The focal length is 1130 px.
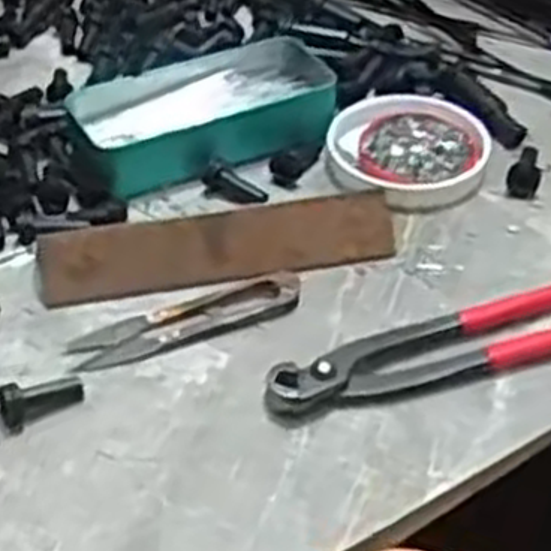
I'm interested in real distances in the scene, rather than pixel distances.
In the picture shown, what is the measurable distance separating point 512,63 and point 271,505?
39.7cm

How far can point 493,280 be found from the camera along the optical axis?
0.591 meters

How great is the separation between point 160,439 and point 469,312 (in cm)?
16.4

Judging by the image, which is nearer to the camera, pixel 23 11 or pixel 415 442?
pixel 415 442

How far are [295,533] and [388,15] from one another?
0.451m

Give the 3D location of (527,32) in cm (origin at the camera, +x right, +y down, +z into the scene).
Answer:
(17.1, -16.6, 78.8)

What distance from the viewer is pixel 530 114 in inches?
27.76

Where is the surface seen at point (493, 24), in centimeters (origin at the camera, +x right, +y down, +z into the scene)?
(15.0, -17.3, 79.7)

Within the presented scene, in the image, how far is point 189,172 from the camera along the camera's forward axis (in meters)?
0.644

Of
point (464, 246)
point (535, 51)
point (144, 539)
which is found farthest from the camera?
point (535, 51)

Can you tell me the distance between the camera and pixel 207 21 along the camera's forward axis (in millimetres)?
786

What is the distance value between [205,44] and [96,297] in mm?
247

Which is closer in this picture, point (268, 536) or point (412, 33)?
point (268, 536)

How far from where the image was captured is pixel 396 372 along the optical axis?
528mm

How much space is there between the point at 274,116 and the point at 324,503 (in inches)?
10.55

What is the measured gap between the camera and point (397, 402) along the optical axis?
51.9 centimetres

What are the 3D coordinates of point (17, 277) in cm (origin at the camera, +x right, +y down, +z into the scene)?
(-13.3, 0.1, 57.4)

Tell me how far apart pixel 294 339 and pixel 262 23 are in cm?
31.4

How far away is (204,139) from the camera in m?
0.640

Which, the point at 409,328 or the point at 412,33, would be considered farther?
the point at 412,33

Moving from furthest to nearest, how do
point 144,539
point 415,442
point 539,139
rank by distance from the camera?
point 539,139 > point 415,442 > point 144,539

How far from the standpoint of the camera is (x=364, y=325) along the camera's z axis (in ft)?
1.834

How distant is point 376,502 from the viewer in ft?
1.562
